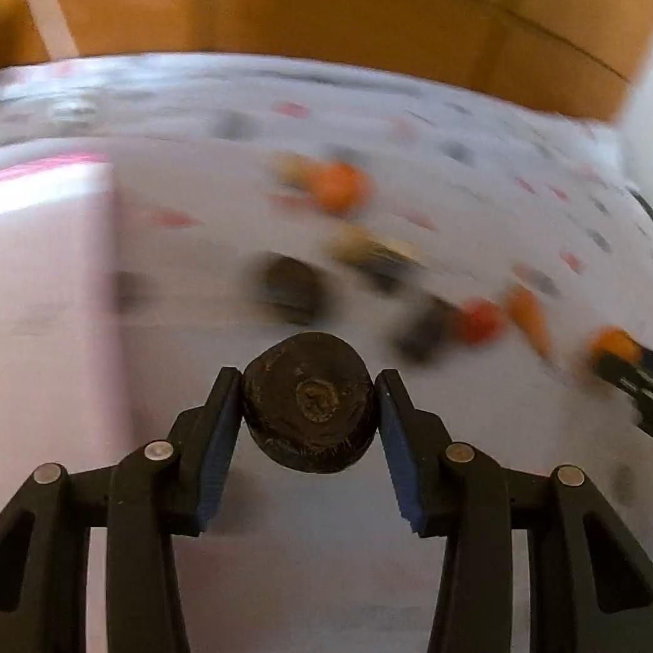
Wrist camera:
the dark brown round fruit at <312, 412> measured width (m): 0.038
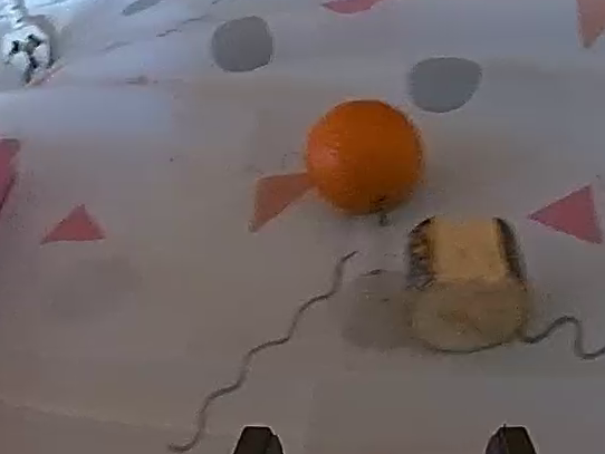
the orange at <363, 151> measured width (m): 0.038
